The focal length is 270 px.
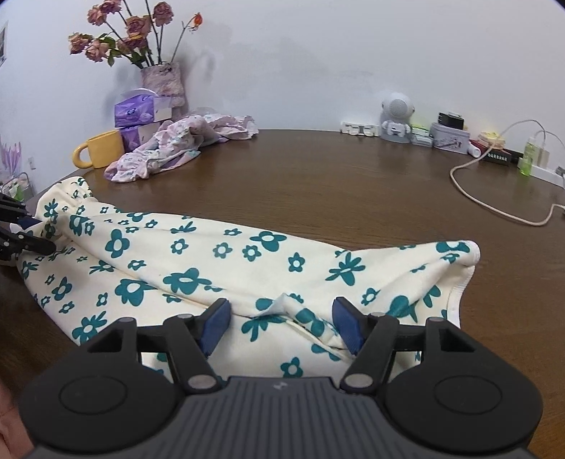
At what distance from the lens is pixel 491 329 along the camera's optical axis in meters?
0.140

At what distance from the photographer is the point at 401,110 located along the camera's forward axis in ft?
1.911

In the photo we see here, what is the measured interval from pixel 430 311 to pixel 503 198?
36.2 cm

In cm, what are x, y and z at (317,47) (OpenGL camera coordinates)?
(9.5, 50.1, -60.7)

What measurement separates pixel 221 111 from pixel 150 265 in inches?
27.77

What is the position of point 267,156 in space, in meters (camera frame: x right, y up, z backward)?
(-0.027, 0.136, -0.487)

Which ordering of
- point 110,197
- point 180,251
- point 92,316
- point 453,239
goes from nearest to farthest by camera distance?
point 92,316 → point 180,251 → point 453,239 → point 110,197

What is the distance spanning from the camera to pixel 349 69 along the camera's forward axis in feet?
2.037

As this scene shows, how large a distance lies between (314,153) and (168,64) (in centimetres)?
52.5

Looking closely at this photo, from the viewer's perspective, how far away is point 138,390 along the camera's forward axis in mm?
47

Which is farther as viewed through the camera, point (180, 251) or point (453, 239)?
point (453, 239)

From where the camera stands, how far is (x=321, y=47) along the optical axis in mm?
606

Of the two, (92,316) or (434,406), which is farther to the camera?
(92,316)

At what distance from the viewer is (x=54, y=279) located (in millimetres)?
180

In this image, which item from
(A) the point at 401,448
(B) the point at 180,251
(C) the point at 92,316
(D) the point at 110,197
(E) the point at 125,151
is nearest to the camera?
(A) the point at 401,448

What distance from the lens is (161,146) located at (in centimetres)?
48.5

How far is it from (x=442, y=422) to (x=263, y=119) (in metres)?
0.808

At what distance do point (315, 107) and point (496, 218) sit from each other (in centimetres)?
57.0

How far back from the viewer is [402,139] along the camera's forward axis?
618 millimetres

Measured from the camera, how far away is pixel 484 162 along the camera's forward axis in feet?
1.691

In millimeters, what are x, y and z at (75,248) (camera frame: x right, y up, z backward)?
(-209, -17, -211)

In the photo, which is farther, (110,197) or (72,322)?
(110,197)

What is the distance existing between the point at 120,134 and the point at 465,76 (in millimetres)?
939
